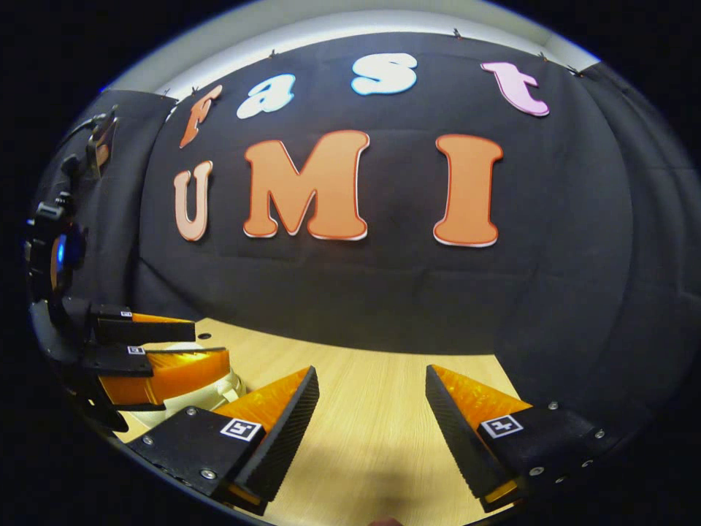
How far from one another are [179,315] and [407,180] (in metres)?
1.146

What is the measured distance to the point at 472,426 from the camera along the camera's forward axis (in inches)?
2.58

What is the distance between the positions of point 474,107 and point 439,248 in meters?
0.427

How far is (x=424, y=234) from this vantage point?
52.3 cm

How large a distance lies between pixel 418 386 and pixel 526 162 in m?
0.686

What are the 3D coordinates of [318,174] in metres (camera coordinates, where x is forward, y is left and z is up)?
(0.543, 0.082, 0.249)

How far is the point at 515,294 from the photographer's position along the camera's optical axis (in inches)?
19.30

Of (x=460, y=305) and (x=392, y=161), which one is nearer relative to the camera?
(x=392, y=161)

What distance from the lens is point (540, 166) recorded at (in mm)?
382

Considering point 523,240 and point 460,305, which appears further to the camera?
point 460,305

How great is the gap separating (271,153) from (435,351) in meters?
0.790

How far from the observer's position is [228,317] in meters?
0.791

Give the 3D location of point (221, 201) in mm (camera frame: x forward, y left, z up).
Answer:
(655, 420, 227)

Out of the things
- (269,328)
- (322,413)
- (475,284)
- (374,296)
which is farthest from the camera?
(269,328)

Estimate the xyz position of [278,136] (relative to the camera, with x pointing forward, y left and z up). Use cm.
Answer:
(55.3, 21.1, 40.6)

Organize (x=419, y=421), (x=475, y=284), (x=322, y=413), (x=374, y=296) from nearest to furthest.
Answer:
(x=419, y=421)
(x=322, y=413)
(x=475, y=284)
(x=374, y=296)

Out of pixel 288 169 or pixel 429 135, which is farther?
pixel 288 169

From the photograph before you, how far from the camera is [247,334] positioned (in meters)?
0.749

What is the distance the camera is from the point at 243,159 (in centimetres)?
59.9

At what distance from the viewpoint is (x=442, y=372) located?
12.5cm

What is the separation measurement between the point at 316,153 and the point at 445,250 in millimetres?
417

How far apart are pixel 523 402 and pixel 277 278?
2.190 ft

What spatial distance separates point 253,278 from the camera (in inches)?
27.34
